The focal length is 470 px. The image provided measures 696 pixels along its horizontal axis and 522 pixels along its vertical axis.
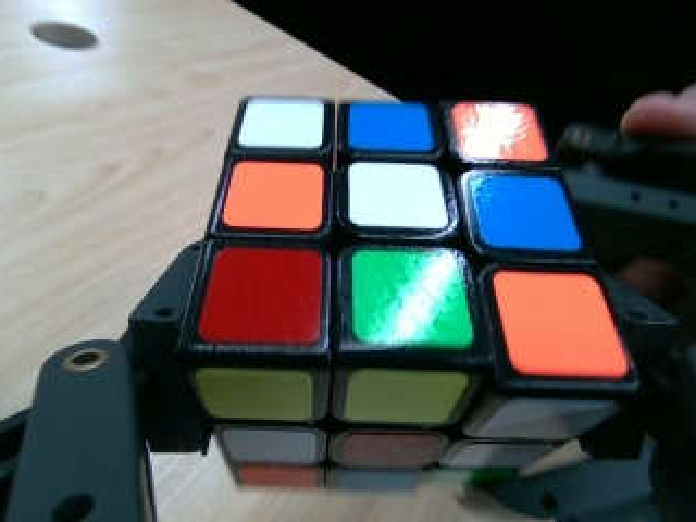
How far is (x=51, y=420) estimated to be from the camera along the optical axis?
57 millimetres

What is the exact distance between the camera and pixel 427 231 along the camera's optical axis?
0.257 feet

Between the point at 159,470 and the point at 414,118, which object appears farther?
the point at 159,470

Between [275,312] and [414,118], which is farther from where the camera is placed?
[414,118]

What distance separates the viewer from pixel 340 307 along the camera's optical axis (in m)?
0.07

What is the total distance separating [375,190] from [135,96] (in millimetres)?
332

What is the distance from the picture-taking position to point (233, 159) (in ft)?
0.29

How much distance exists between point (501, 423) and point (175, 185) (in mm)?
268

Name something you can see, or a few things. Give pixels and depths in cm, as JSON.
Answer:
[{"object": "cube", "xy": [399, 196], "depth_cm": 8.3}]

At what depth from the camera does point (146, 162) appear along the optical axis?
30.1 centimetres

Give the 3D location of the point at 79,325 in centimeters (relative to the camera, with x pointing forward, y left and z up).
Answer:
(20.5, 12.0, -2.9)

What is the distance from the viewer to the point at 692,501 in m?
0.07

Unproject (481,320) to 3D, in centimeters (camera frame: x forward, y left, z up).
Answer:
(6.9, -1.9, -0.9)

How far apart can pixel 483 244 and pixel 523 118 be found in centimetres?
3.8

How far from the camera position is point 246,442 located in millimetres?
83

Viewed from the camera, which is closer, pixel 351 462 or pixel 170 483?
pixel 351 462

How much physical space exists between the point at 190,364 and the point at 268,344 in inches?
0.44

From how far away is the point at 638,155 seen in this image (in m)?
0.14
